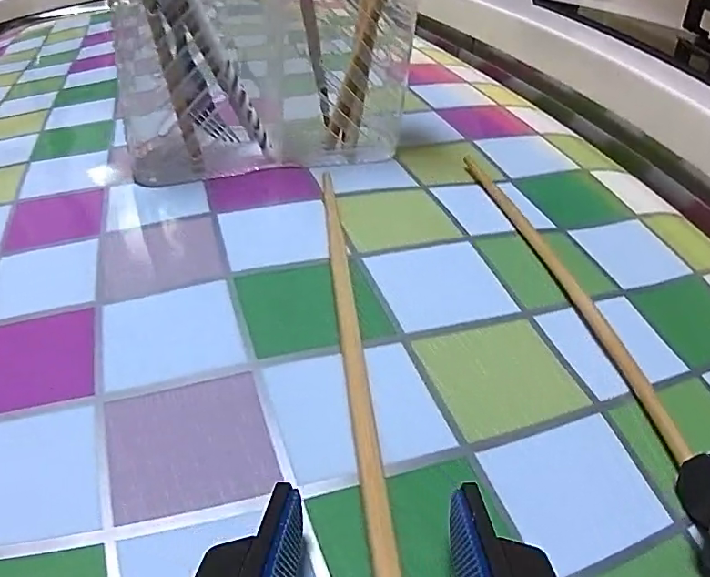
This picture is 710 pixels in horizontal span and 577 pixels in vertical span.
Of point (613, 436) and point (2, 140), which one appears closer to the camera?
point (613, 436)

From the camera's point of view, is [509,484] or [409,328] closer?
[509,484]

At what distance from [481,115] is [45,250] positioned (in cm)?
26.9

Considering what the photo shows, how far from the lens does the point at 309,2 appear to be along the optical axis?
23.4 cm

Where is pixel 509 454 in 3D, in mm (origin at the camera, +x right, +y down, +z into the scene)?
(44, 47, 151)

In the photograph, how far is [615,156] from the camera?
1.220 feet

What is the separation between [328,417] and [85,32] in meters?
0.581

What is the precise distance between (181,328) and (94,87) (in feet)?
0.977

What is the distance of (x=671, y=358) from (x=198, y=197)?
214 millimetres

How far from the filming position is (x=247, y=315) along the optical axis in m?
0.190

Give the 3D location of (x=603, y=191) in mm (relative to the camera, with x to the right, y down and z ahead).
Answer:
(133, -56, 281)

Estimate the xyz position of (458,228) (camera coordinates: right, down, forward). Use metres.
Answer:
(0.045, -0.027, 0.242)

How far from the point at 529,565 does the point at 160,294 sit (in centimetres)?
15.8

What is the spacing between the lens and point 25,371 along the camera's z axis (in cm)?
16.3

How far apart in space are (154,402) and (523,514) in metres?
0.111

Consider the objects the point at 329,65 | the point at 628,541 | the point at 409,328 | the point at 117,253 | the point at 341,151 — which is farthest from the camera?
the point at 341,151

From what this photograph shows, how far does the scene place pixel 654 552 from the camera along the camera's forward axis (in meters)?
0.126

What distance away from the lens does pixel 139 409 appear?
0.512 ft

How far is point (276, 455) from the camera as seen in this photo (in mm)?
147

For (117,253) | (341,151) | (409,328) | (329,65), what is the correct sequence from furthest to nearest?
(341,151) → (329,65) → (117,253) → (409,328)

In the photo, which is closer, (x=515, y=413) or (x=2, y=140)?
(x=515, y=413)

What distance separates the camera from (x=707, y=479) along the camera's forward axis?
127 mm

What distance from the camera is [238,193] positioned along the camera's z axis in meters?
0.257
